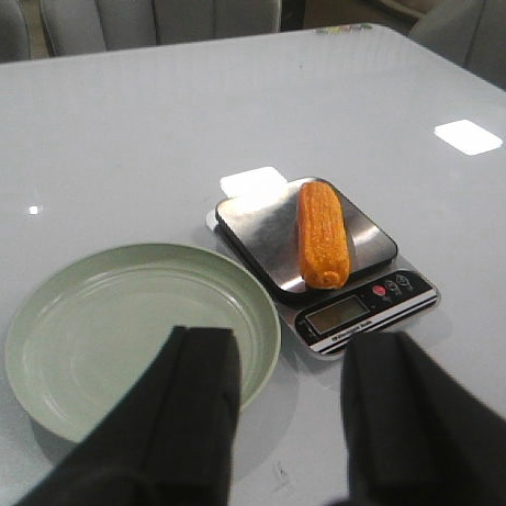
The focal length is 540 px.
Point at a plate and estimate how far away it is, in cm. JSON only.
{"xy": [90, 329], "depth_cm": 42.5}
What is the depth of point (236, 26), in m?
1.171
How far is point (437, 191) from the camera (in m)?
0.665
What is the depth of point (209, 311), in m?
0.459
